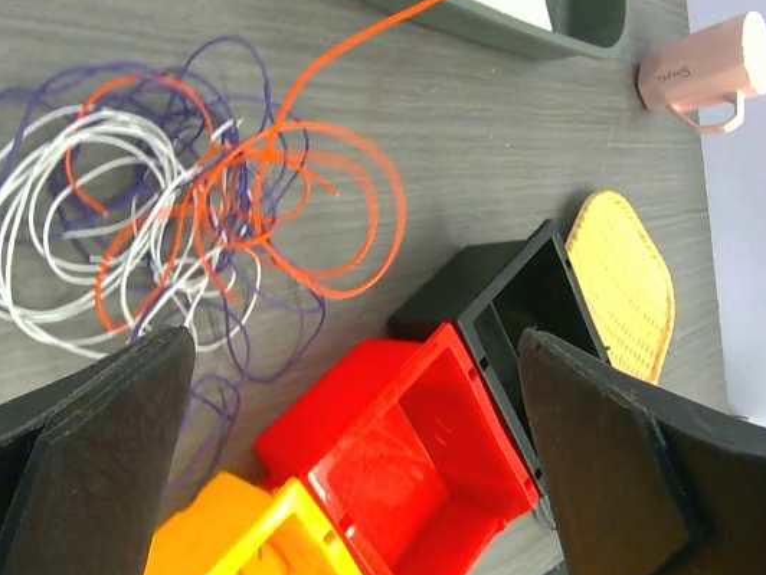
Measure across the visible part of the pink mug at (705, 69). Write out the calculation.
Real span ~ 11.2 cm
Endpoints: (691, 33), (731, 131)
Span in pixels = sqrt((731 - 691)**2 + (131 - 33)**2) = 106 px
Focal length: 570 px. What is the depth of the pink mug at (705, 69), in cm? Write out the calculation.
Distance = focal length * real span / span in pixels = 570 * 11.2 / 106 = 60.2 cm
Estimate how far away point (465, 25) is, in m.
0.413
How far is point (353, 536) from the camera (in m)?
0.267
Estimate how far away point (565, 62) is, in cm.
55.1
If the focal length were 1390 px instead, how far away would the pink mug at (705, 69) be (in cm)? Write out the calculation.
Distance = focal length * real span / span in pixels = 1390 * 11.2 / 106 = 146.9 cm
